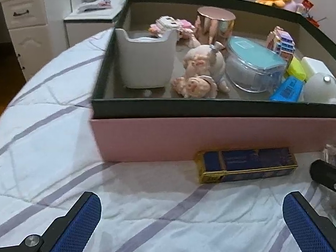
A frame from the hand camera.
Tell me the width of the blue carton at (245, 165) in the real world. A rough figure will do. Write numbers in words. two centimetres
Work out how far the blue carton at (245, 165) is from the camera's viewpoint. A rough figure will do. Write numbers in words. fifteen centimetres
